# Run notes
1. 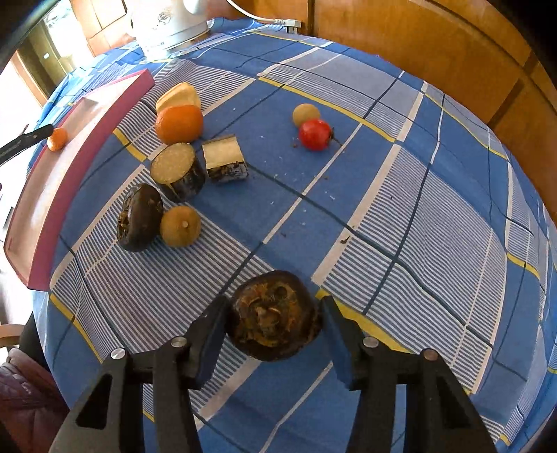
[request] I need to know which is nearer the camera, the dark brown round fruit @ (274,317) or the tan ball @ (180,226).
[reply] The dark brown round fruit.
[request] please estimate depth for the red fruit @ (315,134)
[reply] 5.7 inches.
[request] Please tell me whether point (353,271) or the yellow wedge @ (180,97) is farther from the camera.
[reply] The yellow wedge @ (180,97).
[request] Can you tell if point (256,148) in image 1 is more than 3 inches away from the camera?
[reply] Yes.
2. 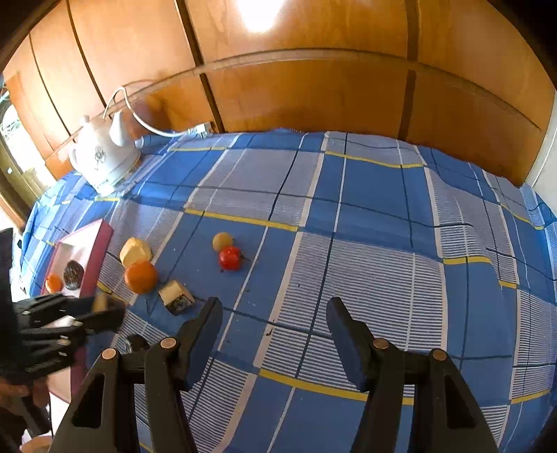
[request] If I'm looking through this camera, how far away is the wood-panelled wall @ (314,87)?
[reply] 11.9 inches.
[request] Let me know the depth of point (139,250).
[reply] 9.3 inches.
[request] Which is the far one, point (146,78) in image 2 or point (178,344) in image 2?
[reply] Point (146,78) in image 2.
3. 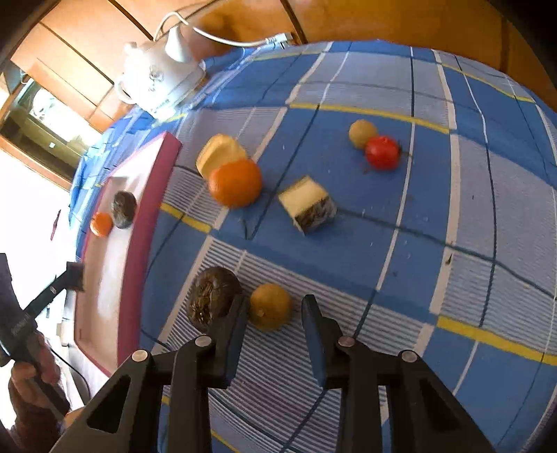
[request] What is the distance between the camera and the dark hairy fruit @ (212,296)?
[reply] 4.6 inches.
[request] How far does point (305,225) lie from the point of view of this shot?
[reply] 4.8 inches.
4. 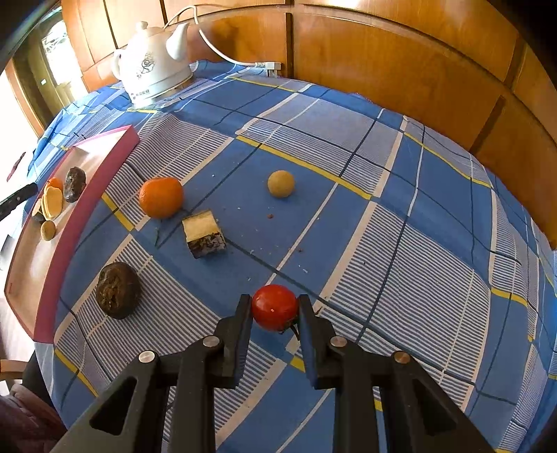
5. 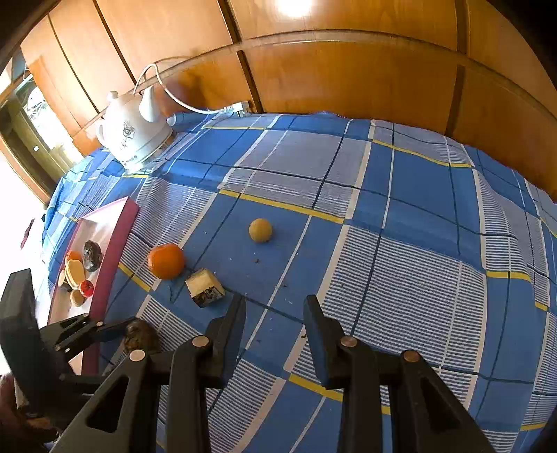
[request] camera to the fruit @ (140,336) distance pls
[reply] 6.5 inches.
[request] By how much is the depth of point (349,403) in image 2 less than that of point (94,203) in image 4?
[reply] 1.9 inches.
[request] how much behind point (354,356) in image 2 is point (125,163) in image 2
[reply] 11.9 inches.
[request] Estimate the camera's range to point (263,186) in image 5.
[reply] 10.3 inches.
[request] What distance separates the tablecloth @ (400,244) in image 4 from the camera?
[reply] 6.5 inches.
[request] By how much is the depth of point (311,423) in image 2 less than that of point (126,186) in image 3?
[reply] 6.4 inches.
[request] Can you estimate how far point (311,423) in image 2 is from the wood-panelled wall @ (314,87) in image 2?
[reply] 18.1 inches.
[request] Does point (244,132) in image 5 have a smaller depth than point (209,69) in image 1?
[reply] No.
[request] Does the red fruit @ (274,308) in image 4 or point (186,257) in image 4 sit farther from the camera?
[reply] Point (186,257) in image 4.
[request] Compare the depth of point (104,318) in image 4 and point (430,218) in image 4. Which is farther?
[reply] Point (430,218) in image 4.
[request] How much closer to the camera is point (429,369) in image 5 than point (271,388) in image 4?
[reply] 2.6 inches.
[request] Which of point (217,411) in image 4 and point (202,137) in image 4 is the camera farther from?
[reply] Point (202,137) in image 4.
